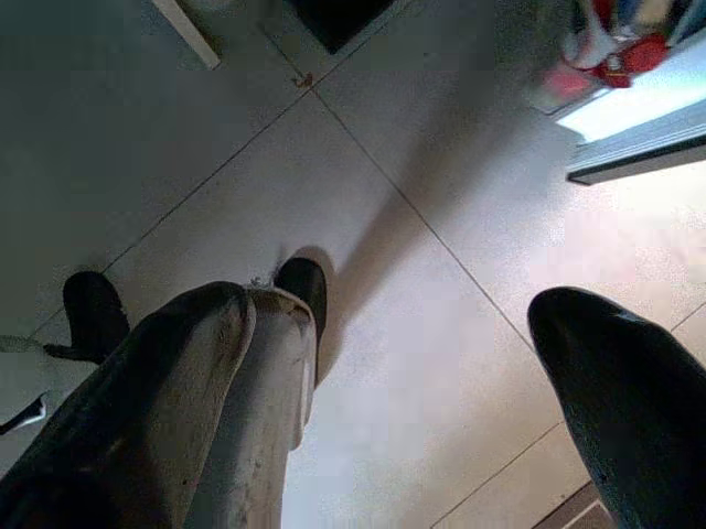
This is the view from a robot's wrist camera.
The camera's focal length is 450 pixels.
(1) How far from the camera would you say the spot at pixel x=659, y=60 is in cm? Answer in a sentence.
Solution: From the look of it, the spot at pixel x=659, y=60 is 33.3 cm from the camera.
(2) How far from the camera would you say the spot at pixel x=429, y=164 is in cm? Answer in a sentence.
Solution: From the look of it, the spot at pixel x=429, y=164 is 59.6 cm from the camera.
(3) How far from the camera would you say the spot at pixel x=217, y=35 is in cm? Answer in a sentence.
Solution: From the look of it, the spot at pixel x=217, y=35 is 57.6 cm from the camera.
